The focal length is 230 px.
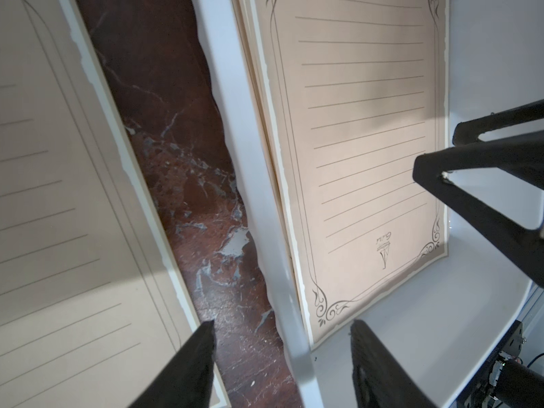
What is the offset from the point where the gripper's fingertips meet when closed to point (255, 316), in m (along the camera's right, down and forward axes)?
(-0.016, 0.022, 0.062)

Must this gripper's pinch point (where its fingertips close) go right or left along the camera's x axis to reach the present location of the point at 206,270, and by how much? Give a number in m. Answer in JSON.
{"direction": "left", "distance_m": 0.044}

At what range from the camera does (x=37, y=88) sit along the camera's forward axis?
9.8 centimetres

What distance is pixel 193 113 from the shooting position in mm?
124

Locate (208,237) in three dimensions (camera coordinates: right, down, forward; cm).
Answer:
(-3.7, 1.9, 13.7)

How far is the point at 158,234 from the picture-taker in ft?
0.408

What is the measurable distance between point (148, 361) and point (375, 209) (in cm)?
18.2

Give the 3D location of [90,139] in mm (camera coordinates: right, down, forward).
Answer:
(-82, -27, 107)

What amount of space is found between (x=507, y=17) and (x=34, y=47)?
28.8 centimetres

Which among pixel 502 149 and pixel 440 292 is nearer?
pixel 502 149

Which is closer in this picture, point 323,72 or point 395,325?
point 323,72

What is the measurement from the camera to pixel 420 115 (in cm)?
19.6

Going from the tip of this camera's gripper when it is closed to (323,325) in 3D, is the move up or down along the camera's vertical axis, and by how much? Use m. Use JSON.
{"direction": "down", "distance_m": 0.040}

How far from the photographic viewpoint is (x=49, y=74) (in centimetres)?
9.9

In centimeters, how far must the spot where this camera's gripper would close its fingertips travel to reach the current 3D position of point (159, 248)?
7.7

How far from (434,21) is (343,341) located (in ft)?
0.854

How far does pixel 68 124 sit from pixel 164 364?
125 mm

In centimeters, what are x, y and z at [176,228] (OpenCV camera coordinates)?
(-5.2, 1.3, 12.9)

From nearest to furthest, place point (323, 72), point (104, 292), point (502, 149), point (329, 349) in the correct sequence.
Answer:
1. point (502, 149)
2. point (104, 292)
3. point (323, 72)
4. point (329, 349)

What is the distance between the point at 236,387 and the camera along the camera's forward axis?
0.520ft

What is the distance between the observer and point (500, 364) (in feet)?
1.129

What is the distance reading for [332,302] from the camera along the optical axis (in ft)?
0.591

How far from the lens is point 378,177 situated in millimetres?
184

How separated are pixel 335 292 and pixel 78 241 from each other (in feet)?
0.538

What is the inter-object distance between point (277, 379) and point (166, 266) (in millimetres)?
120

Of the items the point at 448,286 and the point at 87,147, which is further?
the point at 448,286

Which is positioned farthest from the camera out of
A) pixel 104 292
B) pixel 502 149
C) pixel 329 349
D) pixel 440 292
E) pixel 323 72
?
pixel 440 292
